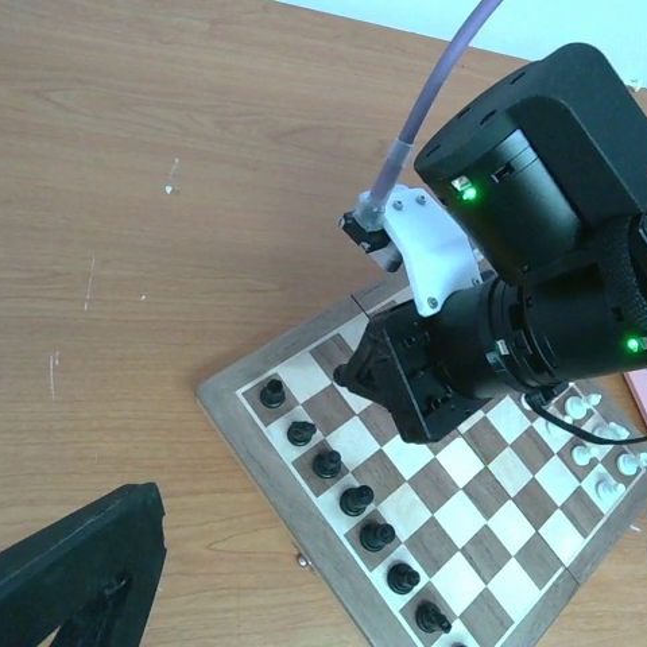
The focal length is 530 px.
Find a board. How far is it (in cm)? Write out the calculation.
Pixel: (503, 525)
Edge pixels: (262, 347), (572, 594)
Span in pixels = √((572 - 262)² + (594 - 347)²) = 396 px
Actual span ≈ 29.5 cm
Distance from the camera = focal length · actual span / span in pixels = 530 · 29.5 / 396 = 39.5 cm
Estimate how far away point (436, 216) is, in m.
0.281
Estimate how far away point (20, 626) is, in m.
0.061
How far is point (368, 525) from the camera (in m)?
0.365
